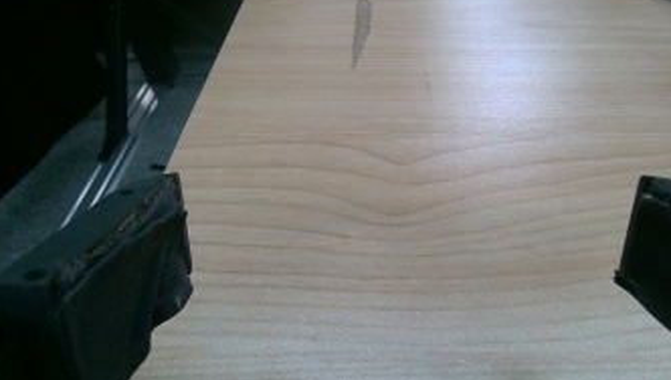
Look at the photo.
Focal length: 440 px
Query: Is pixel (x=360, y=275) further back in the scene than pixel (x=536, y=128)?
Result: No.
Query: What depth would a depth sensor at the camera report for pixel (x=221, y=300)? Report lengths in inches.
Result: 5.2 in.
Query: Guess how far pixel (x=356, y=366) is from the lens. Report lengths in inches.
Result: 4.5 in.
